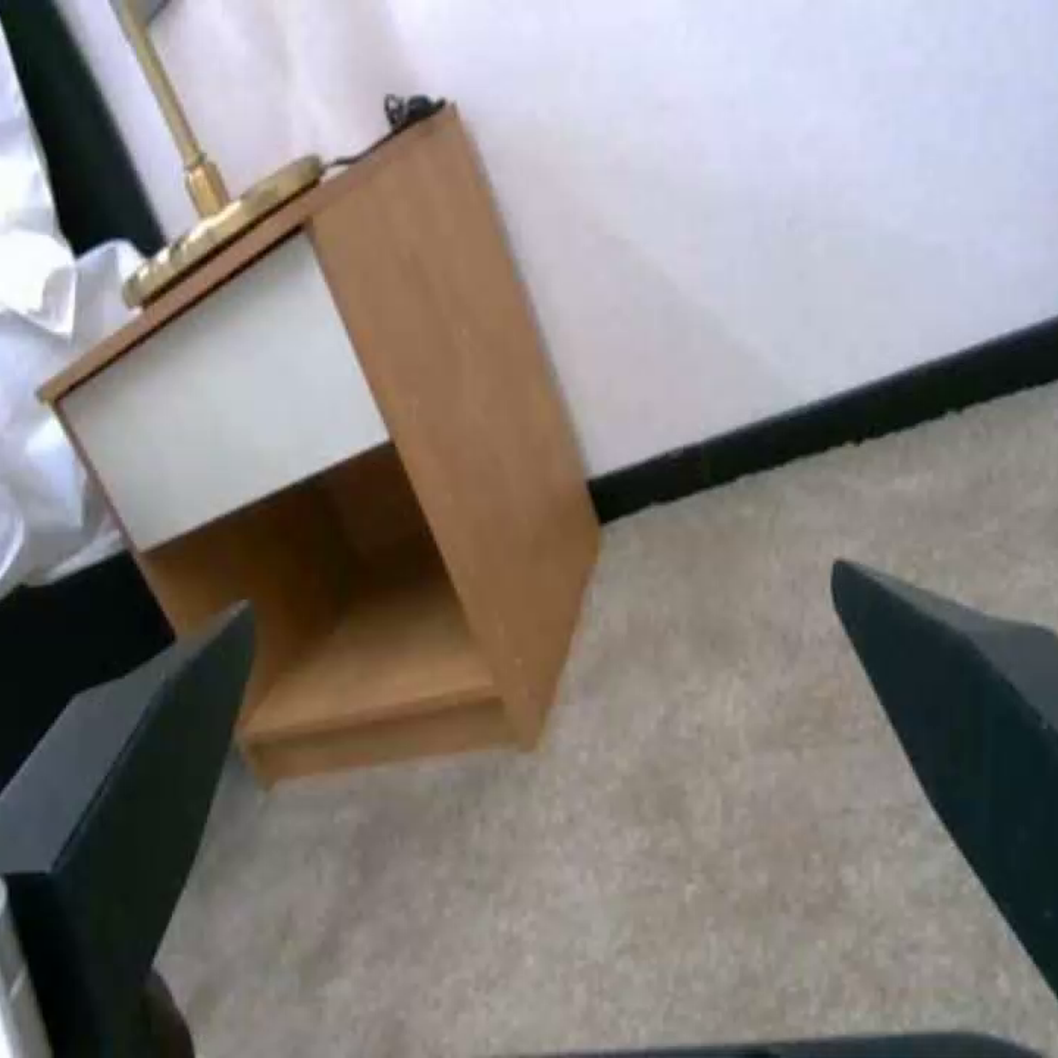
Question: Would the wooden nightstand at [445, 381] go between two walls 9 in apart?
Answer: no

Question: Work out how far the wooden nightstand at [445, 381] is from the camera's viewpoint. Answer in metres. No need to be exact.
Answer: 0.68

